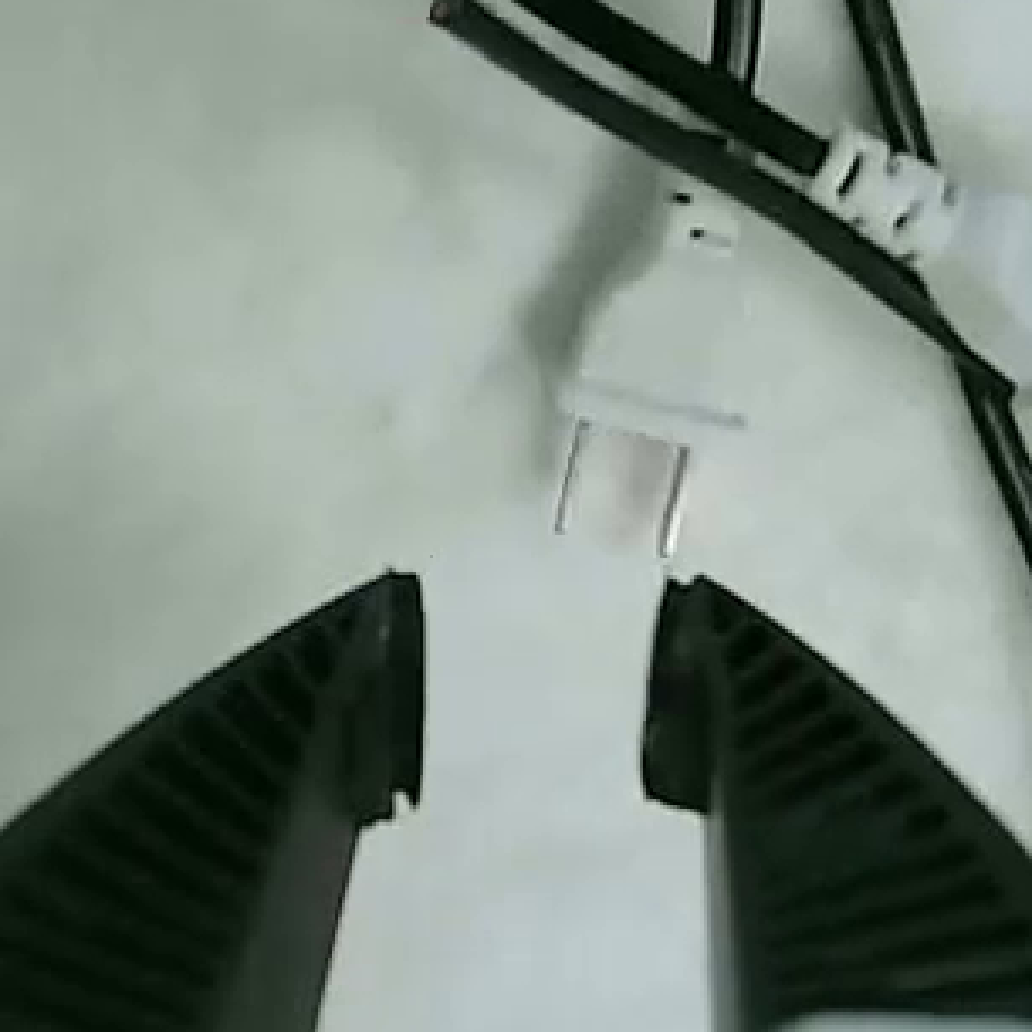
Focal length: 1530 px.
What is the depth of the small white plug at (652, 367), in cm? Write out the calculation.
Real size ≈ 2.1 cm
Edges: (583, 339), (737, 403)
Apparent size = sqrt((737 - 583)^2 + (403 - 339)^2) = 167 px
Distance from the camera = focal length * real size / apparent size = 1530 * 2.1 / 167 = 19.2 cm
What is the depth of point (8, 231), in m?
0.19
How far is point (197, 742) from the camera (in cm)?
10.8
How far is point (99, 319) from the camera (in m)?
0.19
